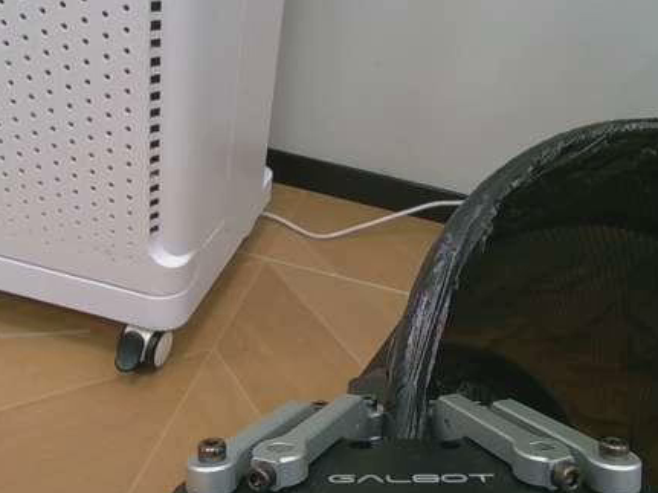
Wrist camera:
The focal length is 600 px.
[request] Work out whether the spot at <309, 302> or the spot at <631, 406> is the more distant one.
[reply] the spot at <309, 302>
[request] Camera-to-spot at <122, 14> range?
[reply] 18.1 inches
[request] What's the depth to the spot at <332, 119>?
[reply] 38.8 inches
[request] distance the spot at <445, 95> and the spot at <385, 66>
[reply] 4.0 inches
